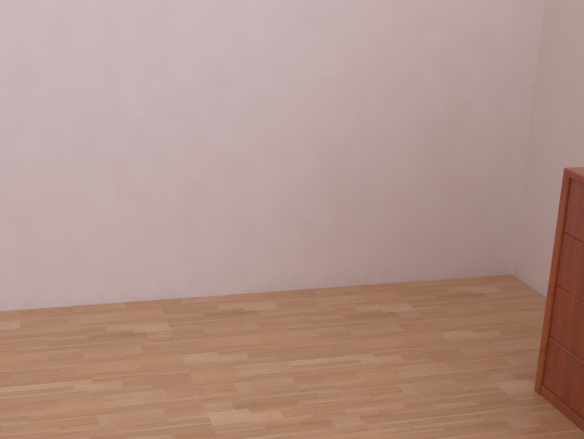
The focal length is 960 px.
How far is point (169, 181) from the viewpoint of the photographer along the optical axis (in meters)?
3.08

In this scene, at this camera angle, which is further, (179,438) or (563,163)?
(563,163)

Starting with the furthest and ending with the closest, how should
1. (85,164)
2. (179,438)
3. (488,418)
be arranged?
(85,164), (488,418), (179,438)

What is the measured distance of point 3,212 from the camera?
296 centimetres

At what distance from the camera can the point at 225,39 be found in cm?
300

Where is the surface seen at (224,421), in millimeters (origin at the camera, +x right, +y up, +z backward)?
(-169, -506, -2380)

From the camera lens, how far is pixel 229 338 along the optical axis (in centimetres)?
288

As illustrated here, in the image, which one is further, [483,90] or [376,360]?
[483,90]

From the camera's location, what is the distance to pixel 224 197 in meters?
3.14

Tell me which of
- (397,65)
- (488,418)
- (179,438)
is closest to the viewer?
(179,438)

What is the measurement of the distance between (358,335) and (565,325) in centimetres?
70

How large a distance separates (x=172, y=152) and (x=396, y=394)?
107 cm

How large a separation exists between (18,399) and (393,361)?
105cm

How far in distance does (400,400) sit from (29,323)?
46.7 inches

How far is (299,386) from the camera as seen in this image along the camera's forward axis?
258 centimetres

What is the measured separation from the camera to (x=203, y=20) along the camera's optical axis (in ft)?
9.73

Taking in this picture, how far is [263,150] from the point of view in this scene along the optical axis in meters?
3.14

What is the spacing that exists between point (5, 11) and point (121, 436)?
129 centimetres

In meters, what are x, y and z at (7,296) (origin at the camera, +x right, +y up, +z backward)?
(-0.90, -0.24, -3.03)

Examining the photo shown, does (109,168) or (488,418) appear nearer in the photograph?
(488,418)

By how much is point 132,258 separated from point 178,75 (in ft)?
1.98

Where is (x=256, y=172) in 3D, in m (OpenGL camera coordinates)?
(-0.12, 0.15, -3.15)

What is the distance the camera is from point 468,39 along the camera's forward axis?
3.23m
